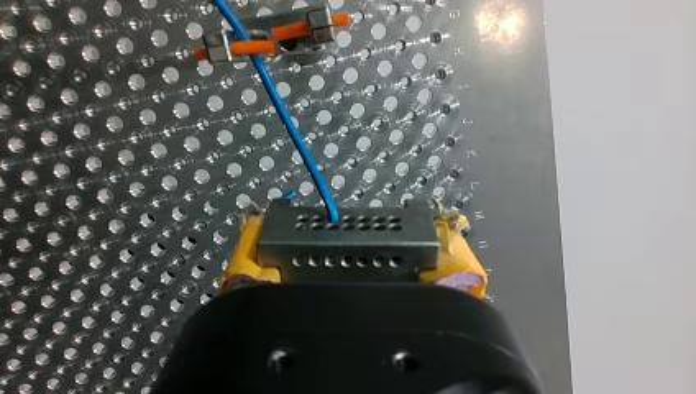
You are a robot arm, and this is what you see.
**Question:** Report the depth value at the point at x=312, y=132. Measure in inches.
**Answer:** 12.5 in or so.

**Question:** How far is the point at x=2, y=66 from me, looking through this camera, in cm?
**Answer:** Roughly 27.9 cm.

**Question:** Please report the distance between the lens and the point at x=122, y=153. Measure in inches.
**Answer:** That's 11.7 in.

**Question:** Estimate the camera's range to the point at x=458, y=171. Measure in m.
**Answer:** Its depth is about 0.328 m.

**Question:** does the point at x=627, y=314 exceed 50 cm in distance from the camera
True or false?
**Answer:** False

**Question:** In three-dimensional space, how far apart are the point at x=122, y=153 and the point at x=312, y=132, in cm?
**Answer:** It comes to 11.5 cm.

